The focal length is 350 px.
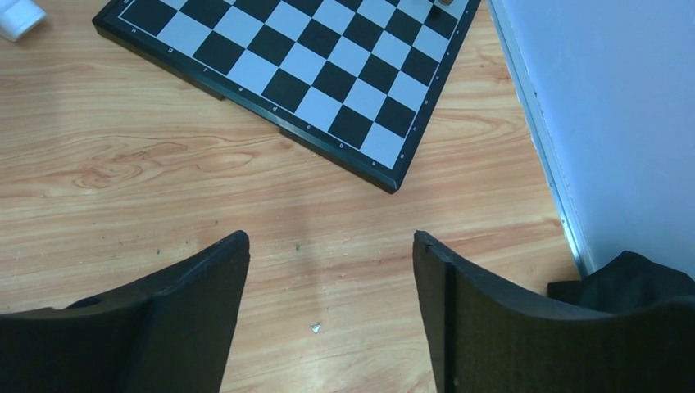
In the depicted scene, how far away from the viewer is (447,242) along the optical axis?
32.1cm

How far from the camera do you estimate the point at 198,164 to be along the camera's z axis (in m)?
0.284

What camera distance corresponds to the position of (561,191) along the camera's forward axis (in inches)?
14.52

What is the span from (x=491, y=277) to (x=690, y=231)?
339 millimetres

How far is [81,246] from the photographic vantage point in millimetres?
249

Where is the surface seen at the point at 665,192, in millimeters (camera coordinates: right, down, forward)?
(295, -2, 321)

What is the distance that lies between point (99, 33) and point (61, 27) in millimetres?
29

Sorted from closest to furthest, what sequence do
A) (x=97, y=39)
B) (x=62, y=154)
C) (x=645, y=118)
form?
(x=62, y=154), (x=97, y=39), (x=645, y=118)

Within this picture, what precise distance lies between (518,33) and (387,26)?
0.591ft

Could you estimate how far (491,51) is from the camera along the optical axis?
15.54 inches

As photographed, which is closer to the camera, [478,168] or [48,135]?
[48,135]

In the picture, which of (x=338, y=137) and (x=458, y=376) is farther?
(x=338, y=137)

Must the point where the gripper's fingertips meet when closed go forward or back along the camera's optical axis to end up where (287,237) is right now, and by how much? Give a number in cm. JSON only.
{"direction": "forward", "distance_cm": 13.7}

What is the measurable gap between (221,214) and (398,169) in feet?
0.500

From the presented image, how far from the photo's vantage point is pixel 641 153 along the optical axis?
1.096 ft

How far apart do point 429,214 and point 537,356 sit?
0.274 m

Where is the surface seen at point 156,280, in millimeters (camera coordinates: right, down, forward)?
(-49, 22, 91)

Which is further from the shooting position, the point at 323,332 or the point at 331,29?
the point at 331,29

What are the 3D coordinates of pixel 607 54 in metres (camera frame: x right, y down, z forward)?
(0.263, -0.140, 0.348)

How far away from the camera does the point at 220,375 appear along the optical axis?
0.380 feet

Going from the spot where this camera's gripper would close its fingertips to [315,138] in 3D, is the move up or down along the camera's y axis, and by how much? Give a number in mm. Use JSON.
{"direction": "up", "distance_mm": 66}

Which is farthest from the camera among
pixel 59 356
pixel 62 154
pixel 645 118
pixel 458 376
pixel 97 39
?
pixel 645 118

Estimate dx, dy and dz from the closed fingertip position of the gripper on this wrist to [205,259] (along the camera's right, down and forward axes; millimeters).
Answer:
(-37, 0, -42)

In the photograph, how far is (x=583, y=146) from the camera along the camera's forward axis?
14.96 inches

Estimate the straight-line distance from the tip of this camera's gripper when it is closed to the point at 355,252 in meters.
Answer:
0.152

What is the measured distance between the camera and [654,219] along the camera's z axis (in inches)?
13.06

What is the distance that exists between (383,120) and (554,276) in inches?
8.84
